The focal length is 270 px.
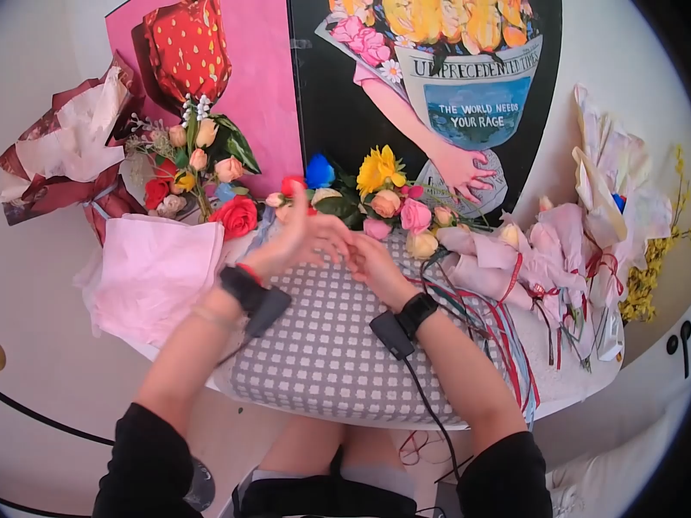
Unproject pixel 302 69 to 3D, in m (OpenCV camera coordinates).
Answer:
(-0.061, -0.310, 0.349)

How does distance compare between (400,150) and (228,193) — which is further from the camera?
(228,193)

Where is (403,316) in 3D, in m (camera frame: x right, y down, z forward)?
(0.079, 0.078, 0.351)

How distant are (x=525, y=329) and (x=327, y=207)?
42.6 centimetres

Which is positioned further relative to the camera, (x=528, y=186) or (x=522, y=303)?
(x=528, y=186)

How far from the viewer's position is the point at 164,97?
1.255 ft

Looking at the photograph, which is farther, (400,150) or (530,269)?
(400,150)

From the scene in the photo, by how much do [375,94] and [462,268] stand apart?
313mm

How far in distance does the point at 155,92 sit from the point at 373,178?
1.636 feet

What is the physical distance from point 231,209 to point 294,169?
5.86 inches

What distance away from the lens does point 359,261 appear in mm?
432

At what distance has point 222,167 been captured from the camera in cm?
39.0

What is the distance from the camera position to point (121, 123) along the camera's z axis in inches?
11.54

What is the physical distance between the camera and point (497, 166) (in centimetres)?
43.4

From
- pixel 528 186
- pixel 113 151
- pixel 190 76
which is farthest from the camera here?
pixel 528 186

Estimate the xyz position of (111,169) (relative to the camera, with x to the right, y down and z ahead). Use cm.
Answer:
(-43.3, -16.9, 33.1)

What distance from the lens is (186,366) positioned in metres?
0.245

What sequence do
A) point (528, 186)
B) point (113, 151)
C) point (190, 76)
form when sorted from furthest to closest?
point (528, 186) > point (190, 76) > point (113, 151)

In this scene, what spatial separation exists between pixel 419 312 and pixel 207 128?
45.6cm

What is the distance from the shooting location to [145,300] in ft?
1.183

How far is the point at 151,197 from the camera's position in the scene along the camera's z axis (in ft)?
1.447

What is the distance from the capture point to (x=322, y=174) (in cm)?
46.5

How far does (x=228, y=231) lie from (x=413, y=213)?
34.1cm
